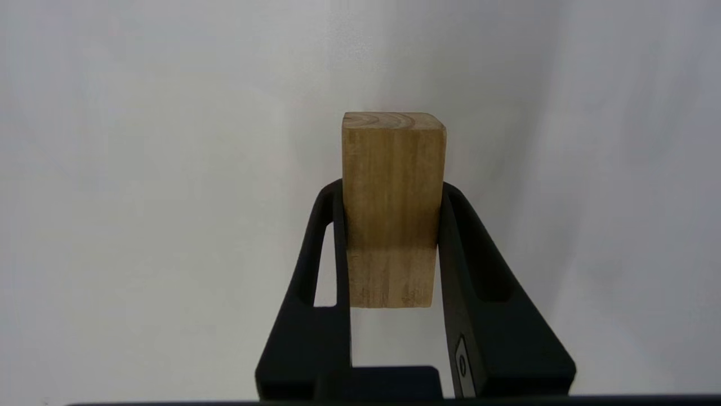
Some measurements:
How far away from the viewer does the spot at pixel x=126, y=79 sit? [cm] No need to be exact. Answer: 15 cm.
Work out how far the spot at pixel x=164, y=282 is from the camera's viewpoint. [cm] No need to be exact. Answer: 18 cm.
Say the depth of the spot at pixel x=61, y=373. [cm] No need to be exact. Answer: 21 cm.
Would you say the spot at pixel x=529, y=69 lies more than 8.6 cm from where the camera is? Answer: Yes.
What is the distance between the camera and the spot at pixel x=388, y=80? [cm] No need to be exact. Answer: 14 cm.
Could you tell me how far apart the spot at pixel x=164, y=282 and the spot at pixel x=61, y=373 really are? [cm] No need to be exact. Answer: 10 cm.
